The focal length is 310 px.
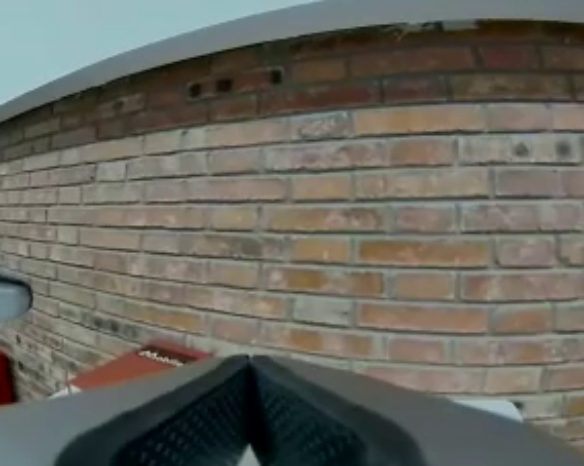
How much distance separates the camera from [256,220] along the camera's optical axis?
23.43 inches

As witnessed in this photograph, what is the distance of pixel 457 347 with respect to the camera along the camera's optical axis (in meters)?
0.509

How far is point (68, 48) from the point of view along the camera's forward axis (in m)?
0.545

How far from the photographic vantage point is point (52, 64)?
1.854 feet

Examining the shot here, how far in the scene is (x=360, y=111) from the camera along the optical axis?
1.732ft

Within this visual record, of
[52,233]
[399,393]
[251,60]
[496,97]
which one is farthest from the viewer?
[52,233]

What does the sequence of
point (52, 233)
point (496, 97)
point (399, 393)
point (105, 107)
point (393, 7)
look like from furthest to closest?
1. point (52, 233)
2. point (105, 107)
3. point (496, 97)
4. point (393, 7)
5. point (399, 393)

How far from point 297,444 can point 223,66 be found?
0.672 m

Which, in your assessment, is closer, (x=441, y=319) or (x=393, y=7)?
(x=393, y=7)

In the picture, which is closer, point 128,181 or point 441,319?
point 441,319

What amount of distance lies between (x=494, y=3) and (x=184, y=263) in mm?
749

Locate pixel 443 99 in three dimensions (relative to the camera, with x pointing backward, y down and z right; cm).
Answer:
(-48.8, -22.5, 26.8)

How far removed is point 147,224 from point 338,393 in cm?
67.9

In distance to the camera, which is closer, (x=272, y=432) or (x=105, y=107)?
(x=272, y=432)

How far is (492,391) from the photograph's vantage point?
0.493m

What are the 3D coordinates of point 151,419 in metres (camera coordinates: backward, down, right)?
(-0.065, 0.046, -0.032)

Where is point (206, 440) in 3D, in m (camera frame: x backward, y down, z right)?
(-0.083, 0.062, -0.024)

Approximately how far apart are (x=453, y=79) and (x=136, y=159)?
2.263ft

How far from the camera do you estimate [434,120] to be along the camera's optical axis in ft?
1.626

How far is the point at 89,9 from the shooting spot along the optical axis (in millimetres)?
520

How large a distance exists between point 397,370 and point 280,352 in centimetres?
21.9

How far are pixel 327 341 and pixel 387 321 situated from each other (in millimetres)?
115

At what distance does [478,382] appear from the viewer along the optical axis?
0.501 meters
